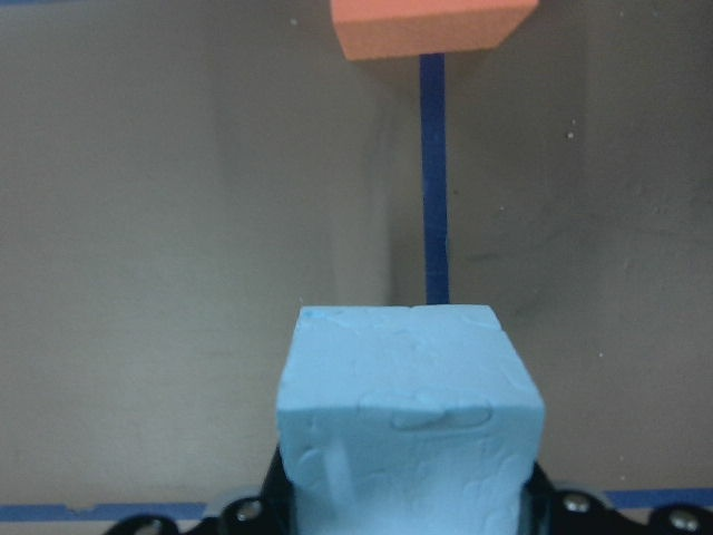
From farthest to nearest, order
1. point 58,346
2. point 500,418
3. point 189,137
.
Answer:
point 58,346, point 189,137, point 500,418

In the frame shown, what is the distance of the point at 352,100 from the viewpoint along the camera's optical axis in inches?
8.41

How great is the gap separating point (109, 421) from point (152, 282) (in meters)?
0.074

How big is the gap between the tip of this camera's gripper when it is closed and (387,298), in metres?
0.083

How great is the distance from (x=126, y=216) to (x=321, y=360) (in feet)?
0.489

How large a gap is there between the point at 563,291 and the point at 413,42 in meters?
0.121

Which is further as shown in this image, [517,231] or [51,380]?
[51,380]

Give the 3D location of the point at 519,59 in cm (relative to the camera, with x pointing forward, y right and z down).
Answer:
(20.7, 6.4, -8.3)

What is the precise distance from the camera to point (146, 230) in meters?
0.230

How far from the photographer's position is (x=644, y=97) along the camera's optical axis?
20.7 centimetres

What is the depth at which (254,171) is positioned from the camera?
0.222 metres

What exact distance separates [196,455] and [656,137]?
249mm

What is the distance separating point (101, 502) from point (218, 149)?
186 mm

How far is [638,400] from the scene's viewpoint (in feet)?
0.767

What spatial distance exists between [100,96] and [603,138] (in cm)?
21.0

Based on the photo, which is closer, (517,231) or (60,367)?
(517,231)

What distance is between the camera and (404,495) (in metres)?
0.115

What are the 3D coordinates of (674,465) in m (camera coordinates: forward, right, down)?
(0.239, 0.147, 0.092)

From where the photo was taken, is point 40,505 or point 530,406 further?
point 40,505

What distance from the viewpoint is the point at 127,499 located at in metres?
0.258

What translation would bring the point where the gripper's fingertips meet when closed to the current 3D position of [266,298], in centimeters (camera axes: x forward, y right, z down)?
(7.3, -5.3, -4.4)

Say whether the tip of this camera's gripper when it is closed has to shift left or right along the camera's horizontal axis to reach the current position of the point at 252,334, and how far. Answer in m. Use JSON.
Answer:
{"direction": "left", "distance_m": 0.060}

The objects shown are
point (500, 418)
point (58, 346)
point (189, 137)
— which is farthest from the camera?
point (58, 346)

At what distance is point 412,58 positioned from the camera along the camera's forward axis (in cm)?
20.9

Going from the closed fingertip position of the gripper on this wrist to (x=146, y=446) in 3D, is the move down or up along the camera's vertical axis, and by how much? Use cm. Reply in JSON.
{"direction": "down", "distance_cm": 2.9}

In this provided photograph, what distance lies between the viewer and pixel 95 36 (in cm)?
21.4

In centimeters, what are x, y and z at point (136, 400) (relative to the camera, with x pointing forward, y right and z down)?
(24.7, -10.6, 6.3)
